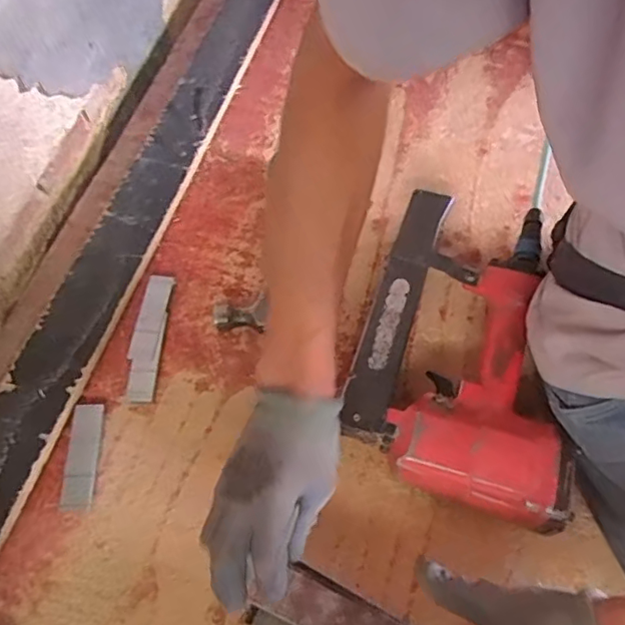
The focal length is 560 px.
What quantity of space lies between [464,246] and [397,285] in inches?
5.15

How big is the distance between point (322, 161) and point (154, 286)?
0.296 m

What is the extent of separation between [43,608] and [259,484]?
0.857 ft

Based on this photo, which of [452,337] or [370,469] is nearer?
[370,469]

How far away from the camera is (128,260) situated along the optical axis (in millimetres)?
637

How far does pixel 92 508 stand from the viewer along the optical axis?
0.515 meters

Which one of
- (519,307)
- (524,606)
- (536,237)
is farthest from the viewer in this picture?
(536,237)

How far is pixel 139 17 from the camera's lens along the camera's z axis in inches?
32.22

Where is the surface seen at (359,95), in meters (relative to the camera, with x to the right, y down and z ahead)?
(0.034, -0.156, 0.407)

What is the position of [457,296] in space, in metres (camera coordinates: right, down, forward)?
(0.165, -0.017, 0.632)

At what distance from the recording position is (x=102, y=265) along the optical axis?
0.627m

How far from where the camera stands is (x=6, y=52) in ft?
1.889

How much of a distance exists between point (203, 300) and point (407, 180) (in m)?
0.296

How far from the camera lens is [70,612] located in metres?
0.477

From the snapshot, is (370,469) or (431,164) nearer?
(370,469)

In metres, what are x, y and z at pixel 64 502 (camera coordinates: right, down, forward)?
(-0.229, 0.176, 0.516)

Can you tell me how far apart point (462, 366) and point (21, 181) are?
527 mm

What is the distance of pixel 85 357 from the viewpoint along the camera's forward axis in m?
0.578

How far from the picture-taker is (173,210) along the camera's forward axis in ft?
2.232

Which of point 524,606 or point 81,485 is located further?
point 81,485

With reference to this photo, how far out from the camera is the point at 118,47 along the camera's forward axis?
783 millimetres

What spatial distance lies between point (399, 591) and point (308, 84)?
425mm

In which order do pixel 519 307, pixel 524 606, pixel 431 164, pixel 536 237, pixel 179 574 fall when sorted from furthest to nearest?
pixel 431 164, pixel 536 237, pixel 519 307, pixel 179 574, pixel 524 606
